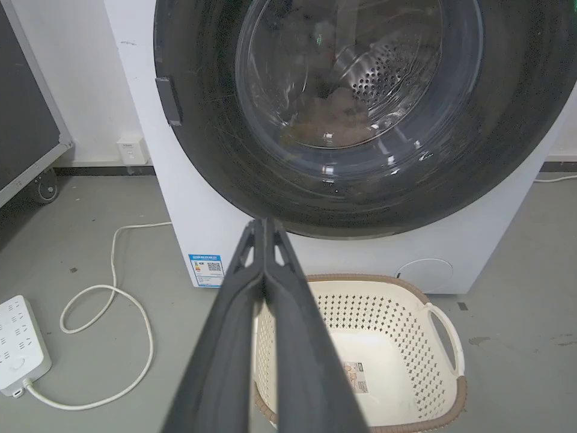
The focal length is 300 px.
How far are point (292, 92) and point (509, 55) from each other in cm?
26.1

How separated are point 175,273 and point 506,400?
2.411 feet

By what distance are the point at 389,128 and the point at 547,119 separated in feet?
0.609

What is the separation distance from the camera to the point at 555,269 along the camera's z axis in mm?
743

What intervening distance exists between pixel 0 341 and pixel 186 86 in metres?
0.696

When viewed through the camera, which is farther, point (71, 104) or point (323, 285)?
point (71, 104)

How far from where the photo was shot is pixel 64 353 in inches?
23.21

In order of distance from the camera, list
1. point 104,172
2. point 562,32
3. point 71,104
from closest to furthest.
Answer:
point 562,32 < point 71,104 < point 104,172

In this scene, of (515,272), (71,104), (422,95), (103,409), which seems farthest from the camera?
(71,104)

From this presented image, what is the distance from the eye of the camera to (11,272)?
0.768 meters

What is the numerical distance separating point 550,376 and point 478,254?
0.852ft

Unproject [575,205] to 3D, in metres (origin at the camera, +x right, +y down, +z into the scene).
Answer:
(0.883, -0.032, 0.921)

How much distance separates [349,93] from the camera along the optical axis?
1.410 feet

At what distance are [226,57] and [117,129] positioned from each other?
2.832 ft

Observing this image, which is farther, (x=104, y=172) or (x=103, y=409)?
(x=104, y=172)

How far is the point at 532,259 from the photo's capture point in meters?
0.770

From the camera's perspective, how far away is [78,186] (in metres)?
1.096

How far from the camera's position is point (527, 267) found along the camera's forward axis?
75.1cm

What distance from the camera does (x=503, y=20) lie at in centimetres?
31.1

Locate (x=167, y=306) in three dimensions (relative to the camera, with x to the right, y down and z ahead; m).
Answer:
(-0.284, 0.211, 0.674)

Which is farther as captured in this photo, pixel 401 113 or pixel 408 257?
pixel 408 257

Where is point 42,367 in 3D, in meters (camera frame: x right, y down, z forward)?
(-0.496, 0.308, 0.551)

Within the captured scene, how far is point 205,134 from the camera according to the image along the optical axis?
0.403m
